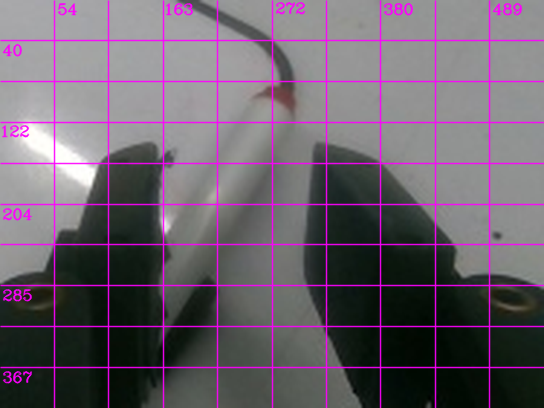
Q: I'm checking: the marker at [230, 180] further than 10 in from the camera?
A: no
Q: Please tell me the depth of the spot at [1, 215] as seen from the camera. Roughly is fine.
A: 5 in
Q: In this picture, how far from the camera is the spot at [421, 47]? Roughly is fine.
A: 7 in
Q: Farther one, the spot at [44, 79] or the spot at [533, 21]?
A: the spot at [533, 21]
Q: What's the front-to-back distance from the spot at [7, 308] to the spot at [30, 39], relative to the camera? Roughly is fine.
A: 3 in
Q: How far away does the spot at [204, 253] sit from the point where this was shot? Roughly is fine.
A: 5 in
